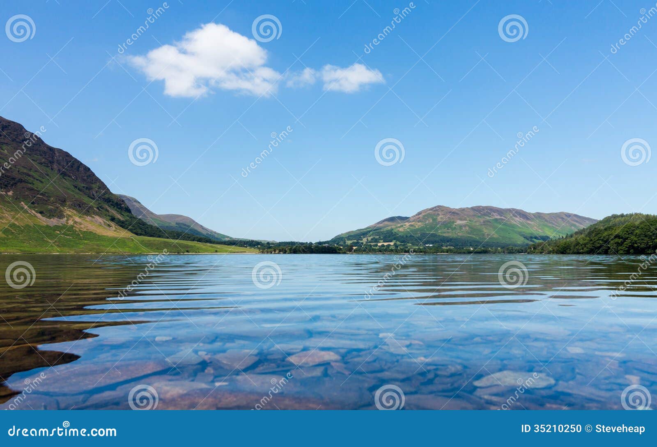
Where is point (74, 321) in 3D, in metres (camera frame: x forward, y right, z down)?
(18.05, -12.35, 4.79)

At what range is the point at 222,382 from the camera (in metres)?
10.3

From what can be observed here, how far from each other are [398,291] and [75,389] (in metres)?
25.9

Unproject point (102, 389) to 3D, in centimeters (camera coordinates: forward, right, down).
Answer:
(970, -590, 434)

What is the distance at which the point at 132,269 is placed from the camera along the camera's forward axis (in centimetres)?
6425

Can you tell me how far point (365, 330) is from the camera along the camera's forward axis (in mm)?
16672

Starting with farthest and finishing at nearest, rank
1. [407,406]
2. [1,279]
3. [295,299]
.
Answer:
1. [1,279]
2. [295,299]
3. [407,406]

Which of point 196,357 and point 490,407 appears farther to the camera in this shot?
point 196,357

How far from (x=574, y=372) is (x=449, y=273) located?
152 feet

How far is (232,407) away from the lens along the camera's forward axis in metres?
8.90

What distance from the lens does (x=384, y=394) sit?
31.7 feet

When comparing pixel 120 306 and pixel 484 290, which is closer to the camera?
pixel 120 306

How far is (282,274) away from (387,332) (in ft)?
142

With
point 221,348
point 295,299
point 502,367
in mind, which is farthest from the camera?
point 295,299

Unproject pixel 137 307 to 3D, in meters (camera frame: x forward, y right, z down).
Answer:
(22.62, -11.65, 5.15)

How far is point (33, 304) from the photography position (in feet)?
76.0

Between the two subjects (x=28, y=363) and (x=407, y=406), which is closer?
(x=407, y=406)

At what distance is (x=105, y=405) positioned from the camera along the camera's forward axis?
28.9 ft

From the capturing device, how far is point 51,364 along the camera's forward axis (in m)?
11.7

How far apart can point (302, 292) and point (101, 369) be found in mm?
22024

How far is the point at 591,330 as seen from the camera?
54.5ft

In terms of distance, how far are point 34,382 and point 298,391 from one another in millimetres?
7325

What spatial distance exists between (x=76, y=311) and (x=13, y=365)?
10276 millimetres
